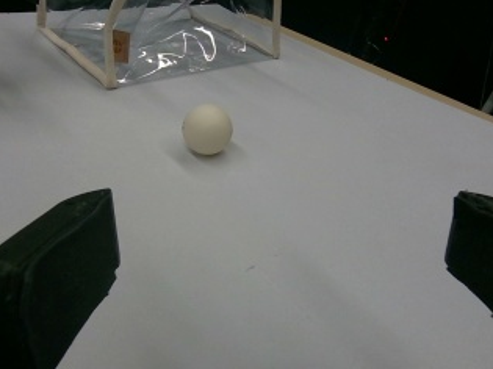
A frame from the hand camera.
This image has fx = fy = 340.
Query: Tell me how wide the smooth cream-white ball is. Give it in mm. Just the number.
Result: 39
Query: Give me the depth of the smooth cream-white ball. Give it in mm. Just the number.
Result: 258
